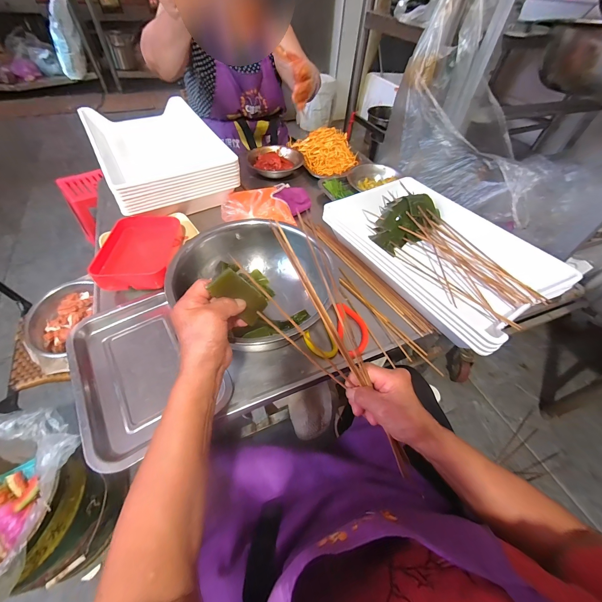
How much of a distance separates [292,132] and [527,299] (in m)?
2.263

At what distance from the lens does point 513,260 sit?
1.740 ft

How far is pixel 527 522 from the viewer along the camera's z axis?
27.7cm

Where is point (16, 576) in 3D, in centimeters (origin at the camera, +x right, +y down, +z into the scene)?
(-45.8, 44.4, 44.4)

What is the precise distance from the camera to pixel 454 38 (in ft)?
2.164

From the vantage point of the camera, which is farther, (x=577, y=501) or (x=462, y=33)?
(x=577, y=501)

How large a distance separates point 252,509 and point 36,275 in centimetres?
148.2

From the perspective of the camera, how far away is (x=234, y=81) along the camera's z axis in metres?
0.905

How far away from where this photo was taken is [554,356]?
42.67 inches

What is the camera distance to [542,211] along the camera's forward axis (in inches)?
29.64

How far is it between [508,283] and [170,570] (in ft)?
1.981

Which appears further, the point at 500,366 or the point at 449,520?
the point at 500,366

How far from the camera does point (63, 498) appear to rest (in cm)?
52.4

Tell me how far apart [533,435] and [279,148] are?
1210 millimetres

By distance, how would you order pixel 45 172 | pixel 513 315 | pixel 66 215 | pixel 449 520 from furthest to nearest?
1. pixel 45 172
2. pixel 66 215
3. pixel 513 315
4. pixel 449 520

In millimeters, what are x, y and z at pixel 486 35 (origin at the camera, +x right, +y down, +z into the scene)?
(427, -612, 635)

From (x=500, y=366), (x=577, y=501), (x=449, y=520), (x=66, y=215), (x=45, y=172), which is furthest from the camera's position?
(x=45, y=172)

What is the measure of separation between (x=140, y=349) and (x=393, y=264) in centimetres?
48.5

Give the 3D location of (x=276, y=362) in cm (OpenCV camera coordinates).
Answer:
(-3.8, 9.6, 43.2)

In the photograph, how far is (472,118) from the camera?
29.99 inches

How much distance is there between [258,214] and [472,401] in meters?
0.947

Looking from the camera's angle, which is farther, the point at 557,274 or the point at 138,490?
the point at 557,274

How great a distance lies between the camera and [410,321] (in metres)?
0.497
